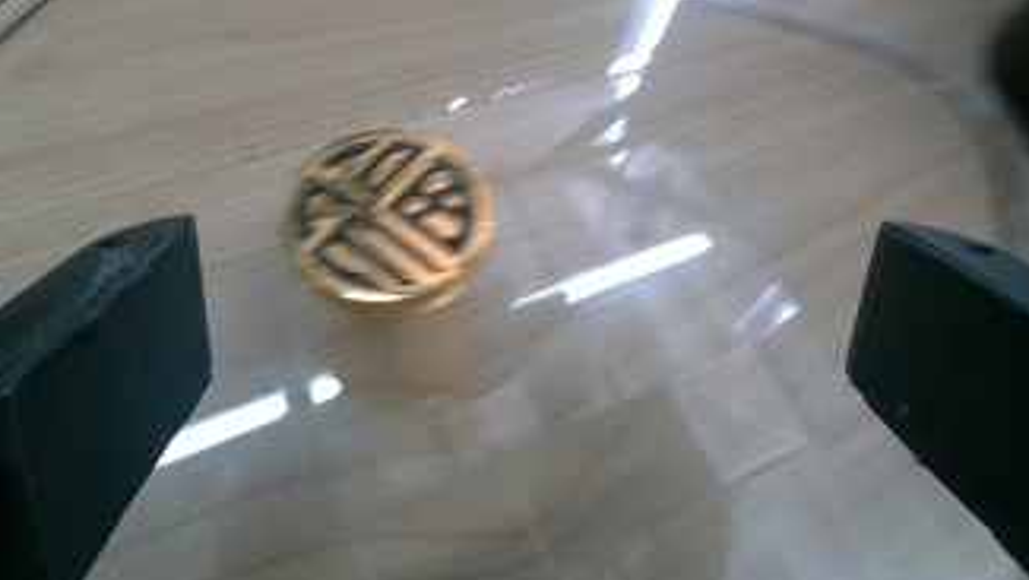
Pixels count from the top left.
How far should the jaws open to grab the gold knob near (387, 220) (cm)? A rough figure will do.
3 centimeters.
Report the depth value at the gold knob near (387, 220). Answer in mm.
108 millimeters.
